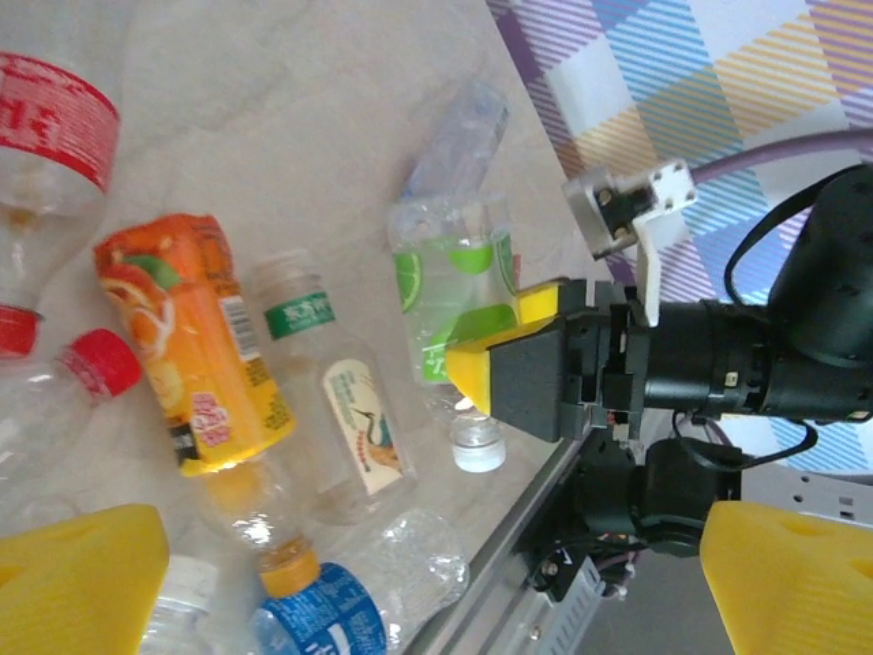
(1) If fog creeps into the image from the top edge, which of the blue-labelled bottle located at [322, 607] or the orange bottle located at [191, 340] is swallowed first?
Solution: the orange bottle
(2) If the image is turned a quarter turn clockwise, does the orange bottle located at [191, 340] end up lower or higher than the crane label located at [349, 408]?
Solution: higher
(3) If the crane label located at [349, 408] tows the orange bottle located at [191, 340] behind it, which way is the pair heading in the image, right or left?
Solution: right
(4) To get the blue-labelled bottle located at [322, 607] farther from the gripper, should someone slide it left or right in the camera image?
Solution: left
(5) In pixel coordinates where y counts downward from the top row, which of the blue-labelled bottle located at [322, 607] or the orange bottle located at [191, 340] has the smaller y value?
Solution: the orange bottle
